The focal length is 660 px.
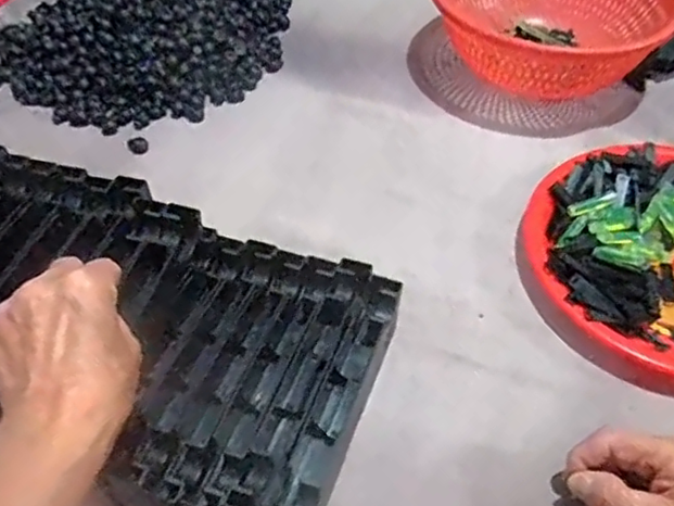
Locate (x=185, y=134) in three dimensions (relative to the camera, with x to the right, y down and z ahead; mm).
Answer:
(-151, -119, 690)

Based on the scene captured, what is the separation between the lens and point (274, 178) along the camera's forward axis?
64.4 centimetres

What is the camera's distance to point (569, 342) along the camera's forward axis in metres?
0.496

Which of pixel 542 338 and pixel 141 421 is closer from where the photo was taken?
pixel 141 421

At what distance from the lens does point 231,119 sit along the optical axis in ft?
2.312

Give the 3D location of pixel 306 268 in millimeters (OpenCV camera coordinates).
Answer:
(-21, 12, 485)

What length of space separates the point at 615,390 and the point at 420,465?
6.19 inches

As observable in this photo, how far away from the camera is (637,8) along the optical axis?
2.413 ft

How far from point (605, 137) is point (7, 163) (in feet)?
1.835

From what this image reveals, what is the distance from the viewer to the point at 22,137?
688mm

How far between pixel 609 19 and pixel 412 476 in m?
0.602

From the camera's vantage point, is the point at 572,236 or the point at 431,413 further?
the point at 572,236

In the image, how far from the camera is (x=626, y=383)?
47.1cm

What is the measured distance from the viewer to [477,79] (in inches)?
28.98

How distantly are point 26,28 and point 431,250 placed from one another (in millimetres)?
528

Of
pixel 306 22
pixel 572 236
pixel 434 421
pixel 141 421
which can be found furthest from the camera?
pixel 306 22

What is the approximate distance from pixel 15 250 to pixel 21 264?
0.053ft

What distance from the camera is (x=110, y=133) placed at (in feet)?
2.266

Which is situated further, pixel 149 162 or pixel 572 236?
pixel 149 162

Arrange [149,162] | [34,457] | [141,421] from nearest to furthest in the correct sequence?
[34,457], [141,421], [149,162]

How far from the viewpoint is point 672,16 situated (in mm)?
687

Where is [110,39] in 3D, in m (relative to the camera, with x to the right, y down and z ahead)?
(-0.237, -0.224, 0.734)

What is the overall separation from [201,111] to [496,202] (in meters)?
0.323
